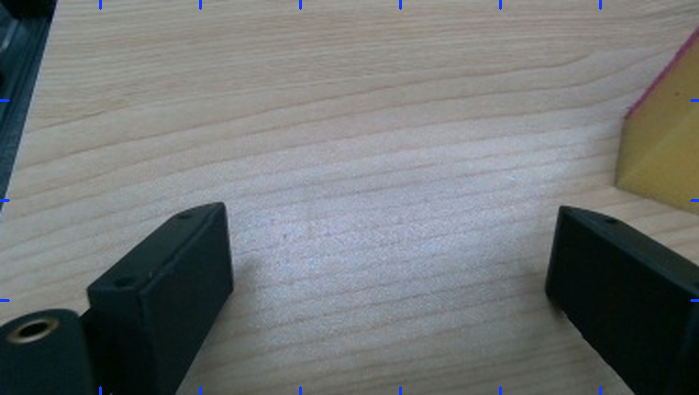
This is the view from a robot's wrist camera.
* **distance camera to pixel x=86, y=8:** 6.0 in.
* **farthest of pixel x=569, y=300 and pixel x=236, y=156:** Pixel x=236, y=156.
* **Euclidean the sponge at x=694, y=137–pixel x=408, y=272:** 2.9 in.
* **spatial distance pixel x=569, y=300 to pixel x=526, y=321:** 0.6 in.
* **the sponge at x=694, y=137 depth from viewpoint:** 3.7 in.
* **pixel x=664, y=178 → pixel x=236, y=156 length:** 4.6 in.
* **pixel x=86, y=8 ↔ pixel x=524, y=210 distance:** 6.6 in.
